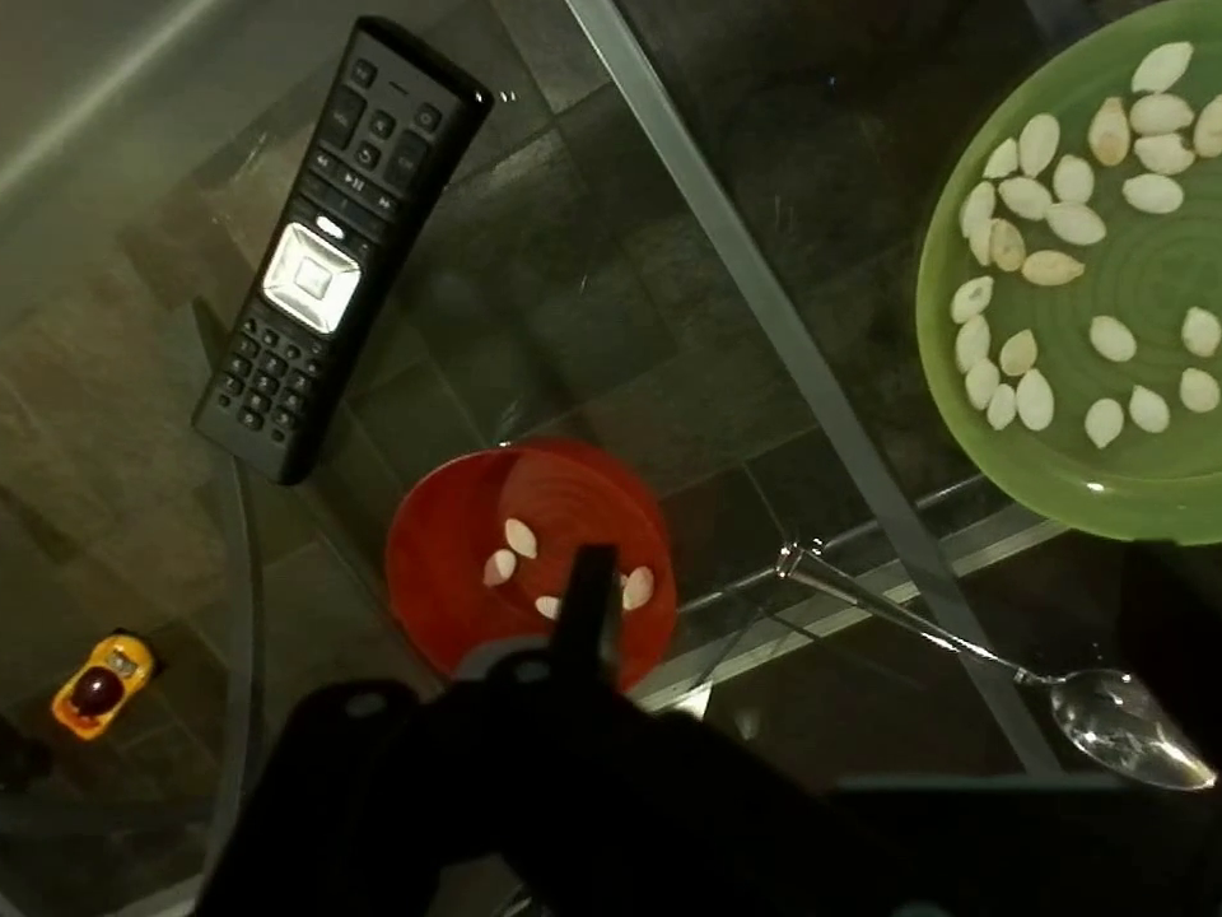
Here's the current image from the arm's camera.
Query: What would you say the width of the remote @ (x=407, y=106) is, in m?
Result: 0.047
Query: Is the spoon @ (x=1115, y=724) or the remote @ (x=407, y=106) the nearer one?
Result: remote
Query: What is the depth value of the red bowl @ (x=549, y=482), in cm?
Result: 39.9
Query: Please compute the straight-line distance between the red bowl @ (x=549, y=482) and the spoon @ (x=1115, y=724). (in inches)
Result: 10.2
